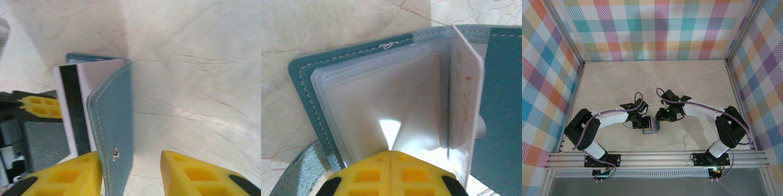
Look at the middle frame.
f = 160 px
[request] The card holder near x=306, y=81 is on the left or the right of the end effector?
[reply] Left.
